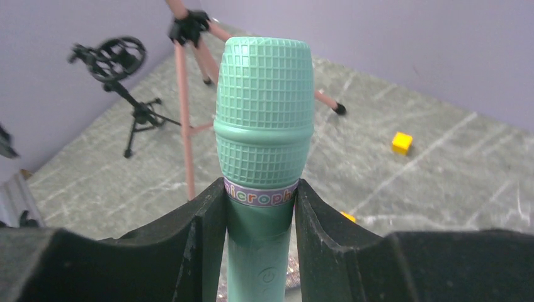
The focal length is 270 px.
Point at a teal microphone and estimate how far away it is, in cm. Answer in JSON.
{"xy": [264, 116], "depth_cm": 10.2}
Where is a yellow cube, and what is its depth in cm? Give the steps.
Position in the image: (401, 143)
Opposite edges: (398, 153), (404, 133)
Span in the image = √((404 - 398)² + (153 - 133)²) = 21 px
Real span ≈ 3.5 cm
Distance = focal length × real span / span in the image = 270 × 3.5 / 21 = 45.0 cm
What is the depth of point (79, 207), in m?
0.614
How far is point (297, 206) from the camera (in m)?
0.111
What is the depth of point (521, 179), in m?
0.405
